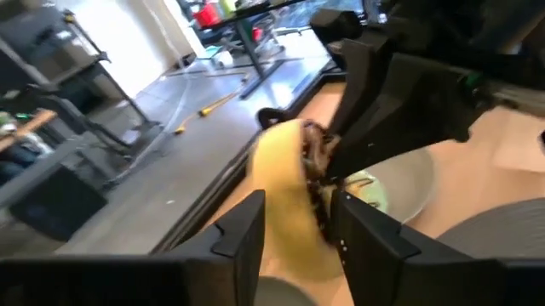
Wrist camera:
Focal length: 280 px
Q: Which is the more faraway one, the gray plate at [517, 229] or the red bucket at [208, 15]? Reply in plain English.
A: Given the gray plate at [517, 229] and the red bucket at [208, 15], the farther one from the lens is the red bucket.
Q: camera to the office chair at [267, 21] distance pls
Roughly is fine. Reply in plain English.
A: The estimated depth of the office chair at [267, 21] from the camera is 386 centimeters.
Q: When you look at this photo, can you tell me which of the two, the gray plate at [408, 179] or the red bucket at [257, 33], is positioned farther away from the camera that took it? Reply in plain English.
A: In this photo, of the gray plate at [408, 179] and the red bucket at [257, 33], the more distant one is the red bucket.
